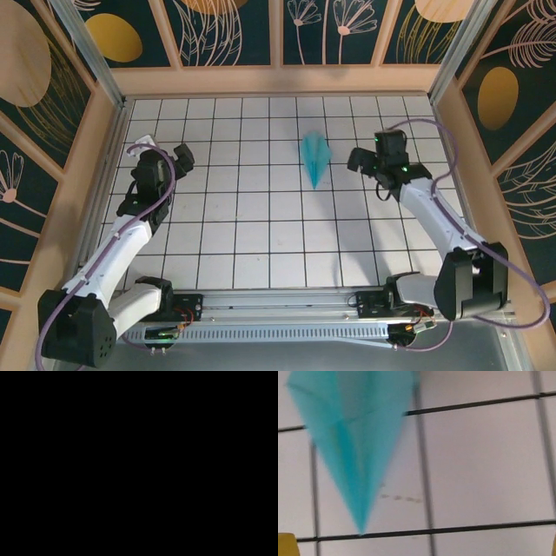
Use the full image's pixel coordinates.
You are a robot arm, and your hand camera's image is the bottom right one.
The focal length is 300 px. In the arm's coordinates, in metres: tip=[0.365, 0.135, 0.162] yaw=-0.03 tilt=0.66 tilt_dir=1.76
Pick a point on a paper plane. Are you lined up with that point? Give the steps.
Paper plane: at (353, 423)
Spot straight below the gripper: (453, 513)
Error right in the image ≈ -0.077 m
Error up in the image ≈ 0.073 m
Image right, in the arm's axes = (cos(yaw), sin(yaw)) = (cos(-0.03), sin(-0.03)) = (1.000, -0.030)
Image up, in the arm's axes = (-sin(yaw), cos(yaw)) = (0.030, 1.000)
Move = error right × image right + error up × image up = -0.077 × (1.000, -0.030) + 0.073 × (0.030, 1.000) = (-0.075, 0.075) m
New position = tip + move = (0.365, 0.135) + (-0.075, 0.075) = (0.290, 0.210) m
Distance to move = √((-0.075)² + 0.075²) = 0.106 m
Lined up (within 0.02 m)? 0.106 ≥ 0.02, so no
